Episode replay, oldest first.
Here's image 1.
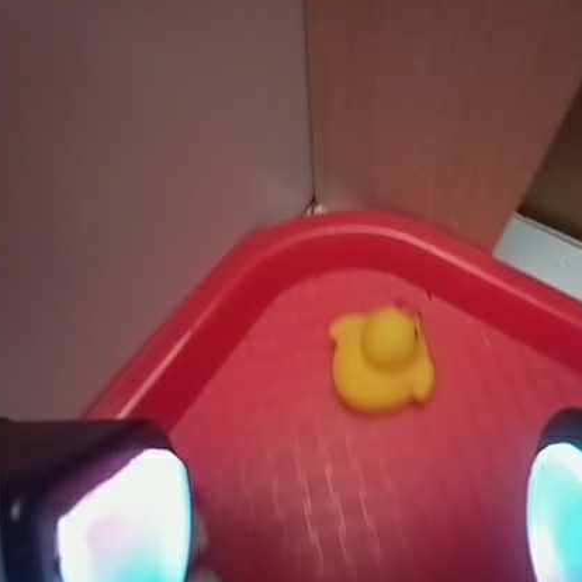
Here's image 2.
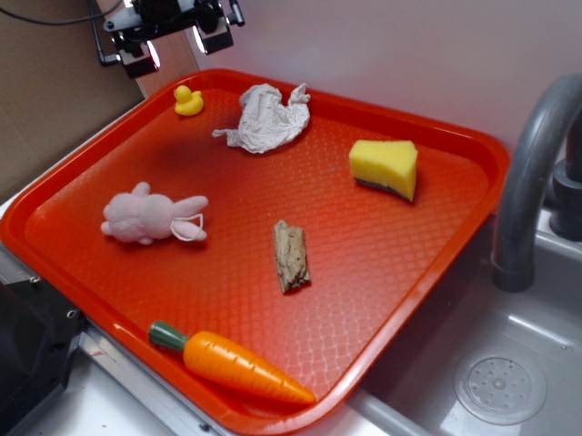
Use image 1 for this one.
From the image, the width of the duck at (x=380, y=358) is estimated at 31 mm.
